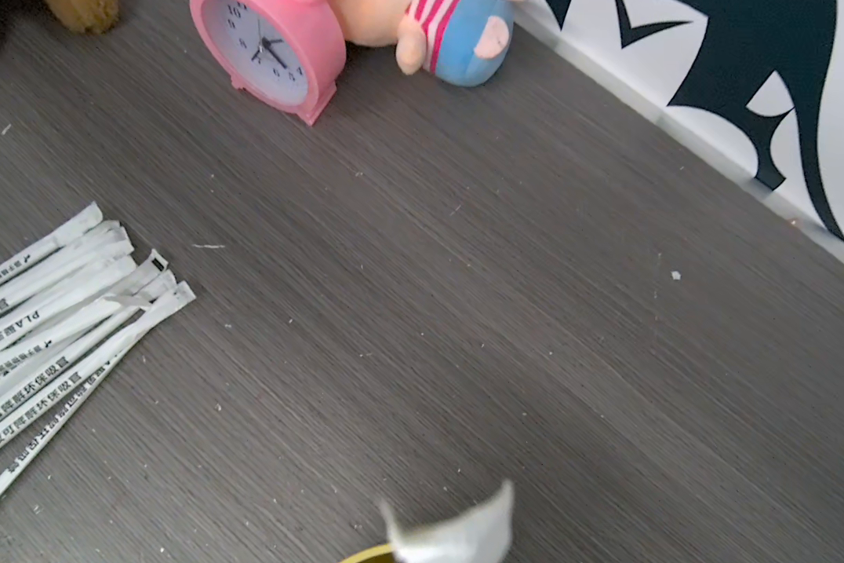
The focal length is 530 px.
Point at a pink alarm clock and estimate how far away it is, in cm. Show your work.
Location: (265, 21)
Endpoints: (190, 2), (334, 16)
Size in pixels = √((334 − 190)² + (16 − 2)²) = 145 px
Physical size ≈ 9.9 cm
Depth = focal length × physical size ÷ size in pixels = 530 × 9.9 ÷ 145 = 36.2 cm
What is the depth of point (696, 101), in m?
0.45
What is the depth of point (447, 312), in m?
0.39
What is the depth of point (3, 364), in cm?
33.7
